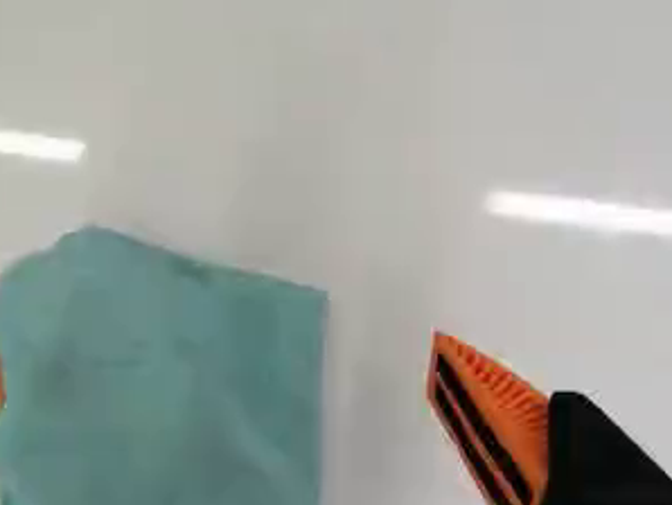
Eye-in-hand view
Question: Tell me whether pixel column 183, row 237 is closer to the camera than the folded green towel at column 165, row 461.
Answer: No

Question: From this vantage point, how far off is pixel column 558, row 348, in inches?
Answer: That's 13.5 in.

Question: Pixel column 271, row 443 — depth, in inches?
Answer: Close to 11.4 in.

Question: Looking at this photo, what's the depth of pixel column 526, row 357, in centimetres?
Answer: Roughly 33.9 cm.

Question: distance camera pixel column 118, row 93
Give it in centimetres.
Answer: 33.8 cm, roughly.

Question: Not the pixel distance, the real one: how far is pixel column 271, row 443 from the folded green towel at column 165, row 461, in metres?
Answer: Roughly 0.057 m in a straight line.

